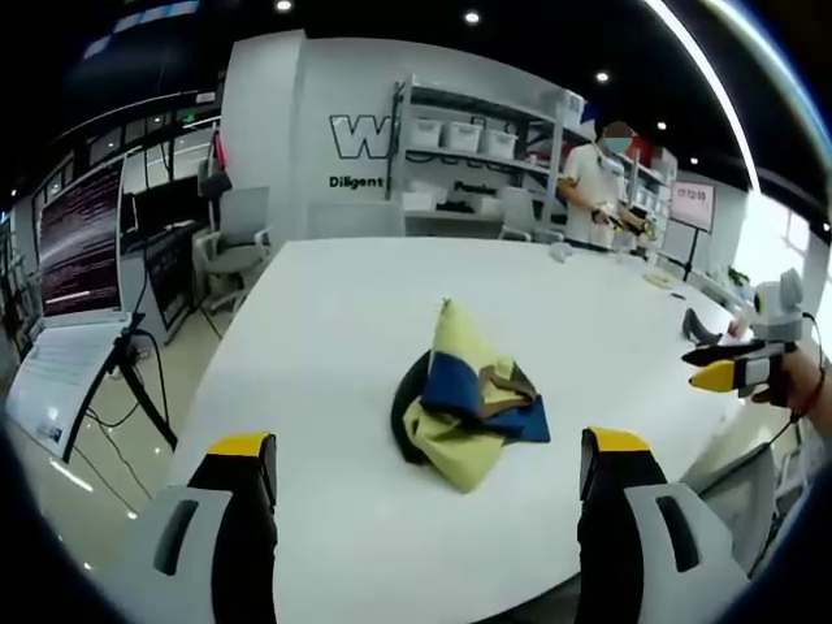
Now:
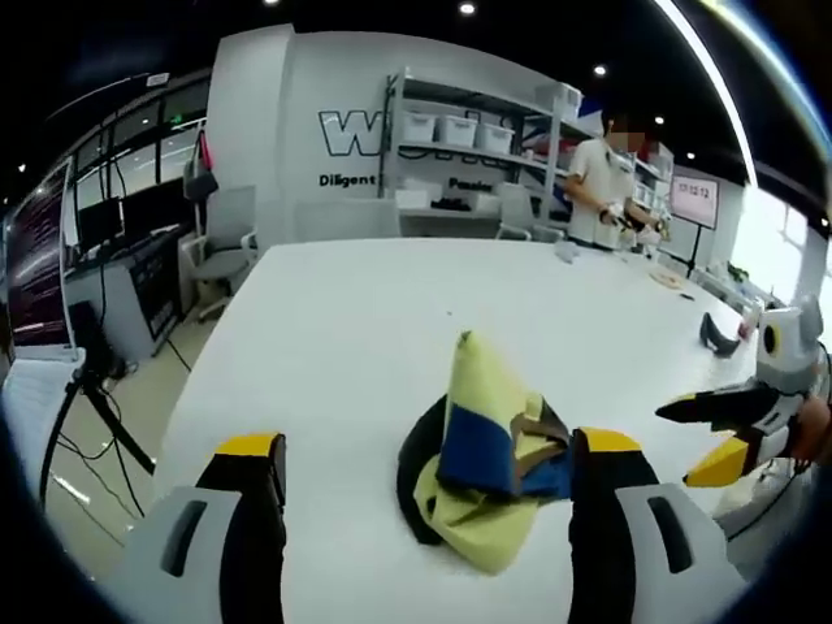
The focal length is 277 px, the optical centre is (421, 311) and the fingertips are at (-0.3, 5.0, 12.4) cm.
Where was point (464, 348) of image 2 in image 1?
[445, 312]
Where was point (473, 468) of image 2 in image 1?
[447, 393]
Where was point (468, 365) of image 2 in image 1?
[447, 324]
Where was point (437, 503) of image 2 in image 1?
[420, 423]
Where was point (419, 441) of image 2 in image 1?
[409, 382]
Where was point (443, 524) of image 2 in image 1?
[424, 438]
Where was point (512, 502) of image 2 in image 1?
[482, 433]
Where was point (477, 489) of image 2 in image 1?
[451, 413]
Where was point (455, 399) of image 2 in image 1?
[436, 348]
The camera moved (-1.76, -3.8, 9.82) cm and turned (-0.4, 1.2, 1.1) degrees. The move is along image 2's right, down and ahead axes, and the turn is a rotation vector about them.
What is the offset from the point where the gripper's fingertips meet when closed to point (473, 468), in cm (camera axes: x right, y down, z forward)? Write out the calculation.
In image 1: (447, 393)
Lens distortion: too large to triangulate
Estimated depth ≈ 18.7 cm
Right of the camera ≈ 4.0 cm
Down from the camera ≈ 12.2 cm
From the fingertips = (right, down, depth) - fingertips = (4.0, 12.2, 18.7) - (-0.3, 5.0, 12.4) = (4.3, 7.2, 6.3) cm
Is that point where the fingertips would close? no
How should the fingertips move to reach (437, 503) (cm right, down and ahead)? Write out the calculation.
In image 1: (420, 423)
Lens distortion: too large to triangulate
Estimated depth ≈ 18.6 cm
Right of the camera ≈ 1.3 cm
Down from the camera ≈ 15.7 cm
From the fingertips = (right, down, depth) - fingertips = (1.3, 15.7, 18.6) - (-0.3, 5.0, 12.4) = (1.6, 10.7, 6.2) cm
Is that point where the fingertips would close? no
